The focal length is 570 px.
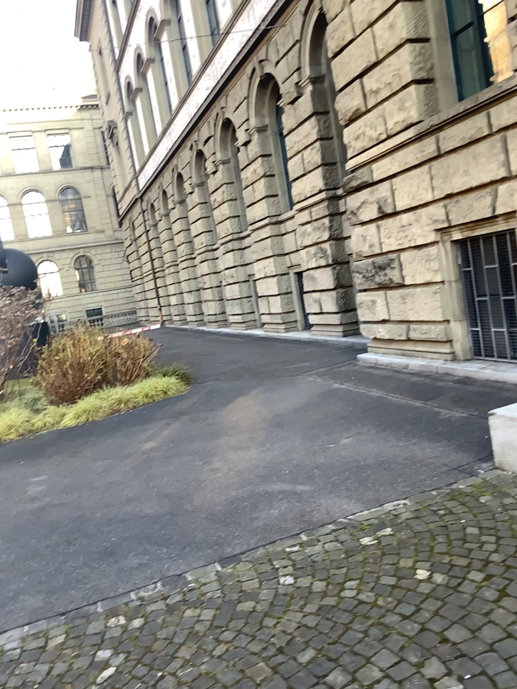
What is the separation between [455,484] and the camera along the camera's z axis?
12.7 ft

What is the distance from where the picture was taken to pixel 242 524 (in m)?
3.92

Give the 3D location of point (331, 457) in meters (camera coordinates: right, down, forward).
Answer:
(0.64, 1.05, 4.95)

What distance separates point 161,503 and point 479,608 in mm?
2663

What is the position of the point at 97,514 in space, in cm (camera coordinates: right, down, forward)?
(-128, 142, 455)

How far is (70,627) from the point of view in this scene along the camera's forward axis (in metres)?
3.03

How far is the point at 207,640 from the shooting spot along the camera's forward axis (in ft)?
8.80

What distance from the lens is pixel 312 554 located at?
10.9 feet

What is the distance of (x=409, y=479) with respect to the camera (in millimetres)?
4172

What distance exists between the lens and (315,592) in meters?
2.91

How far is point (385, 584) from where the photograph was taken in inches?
113

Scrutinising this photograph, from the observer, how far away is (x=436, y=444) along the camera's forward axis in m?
4.67

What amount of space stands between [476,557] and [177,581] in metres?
1.66

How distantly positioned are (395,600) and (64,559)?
7.51 feet

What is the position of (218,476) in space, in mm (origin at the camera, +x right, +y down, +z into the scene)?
(-342, 1218, 4977)
